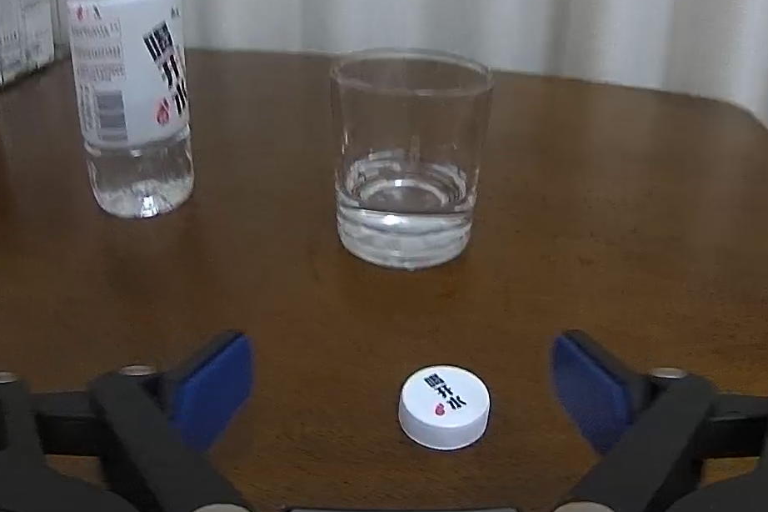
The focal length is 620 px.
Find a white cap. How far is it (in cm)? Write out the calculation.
Pixel: (441, 403)
Endpoints: (398, 407), (489, 407)
Size in pixels = 489 - 398 = 91 px
Actual size ≈ 2.8 cm
Distance = focal length · actual size / size in pixels = 620 · 2.8 / 91 = 19.1 cm
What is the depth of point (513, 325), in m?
0.24
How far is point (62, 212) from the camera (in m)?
0.30
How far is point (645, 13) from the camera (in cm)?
57.9
